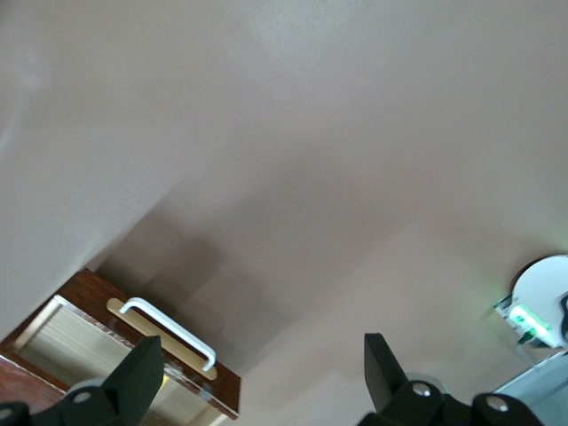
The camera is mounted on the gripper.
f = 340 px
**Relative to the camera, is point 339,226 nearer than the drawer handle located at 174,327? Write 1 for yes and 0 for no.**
0

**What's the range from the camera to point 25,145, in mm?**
Around 561 mm.

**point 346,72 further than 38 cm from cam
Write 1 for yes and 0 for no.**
1

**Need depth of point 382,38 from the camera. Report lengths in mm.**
Point 382,38 sits about 518 mm away.

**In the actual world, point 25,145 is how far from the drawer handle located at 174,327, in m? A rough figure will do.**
~0.39 m

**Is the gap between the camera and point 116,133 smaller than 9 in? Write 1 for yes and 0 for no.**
0

